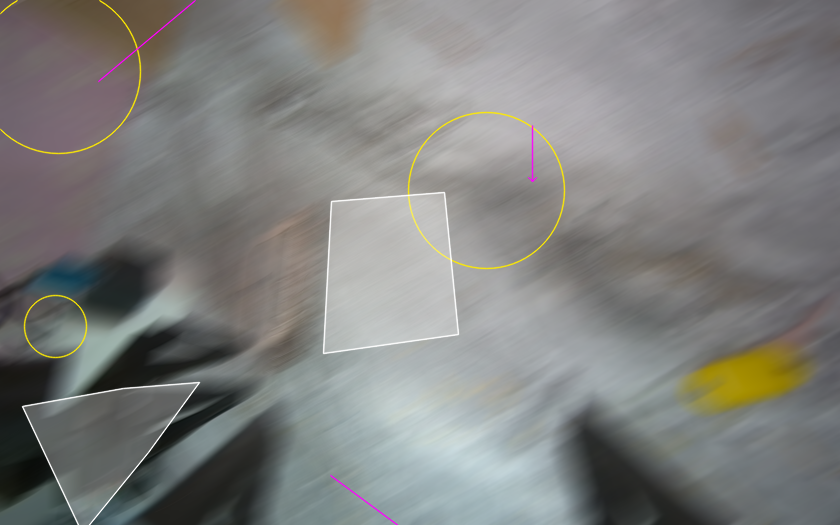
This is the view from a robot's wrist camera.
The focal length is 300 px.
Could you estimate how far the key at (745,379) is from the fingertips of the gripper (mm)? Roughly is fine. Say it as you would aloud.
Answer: one hundred ninety-two millimetres
